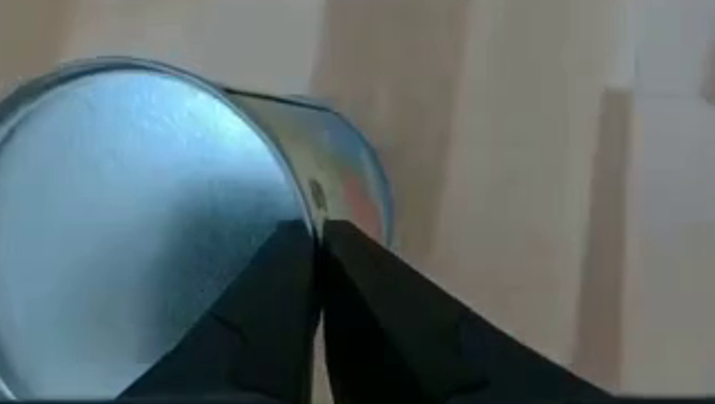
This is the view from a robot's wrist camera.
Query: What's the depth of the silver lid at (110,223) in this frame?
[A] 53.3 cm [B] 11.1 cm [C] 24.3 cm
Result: B
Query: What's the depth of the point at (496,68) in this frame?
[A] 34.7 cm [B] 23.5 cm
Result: B
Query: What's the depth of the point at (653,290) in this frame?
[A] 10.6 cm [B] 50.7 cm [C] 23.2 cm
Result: C
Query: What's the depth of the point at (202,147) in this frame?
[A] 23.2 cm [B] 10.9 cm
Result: B
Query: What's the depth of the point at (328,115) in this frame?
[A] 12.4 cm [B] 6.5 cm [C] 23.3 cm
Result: C
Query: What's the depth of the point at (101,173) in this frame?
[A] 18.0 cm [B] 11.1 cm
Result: B
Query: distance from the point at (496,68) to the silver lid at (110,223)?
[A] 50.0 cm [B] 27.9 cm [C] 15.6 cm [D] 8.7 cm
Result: C
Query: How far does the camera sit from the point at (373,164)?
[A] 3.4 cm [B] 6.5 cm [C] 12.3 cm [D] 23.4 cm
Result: D
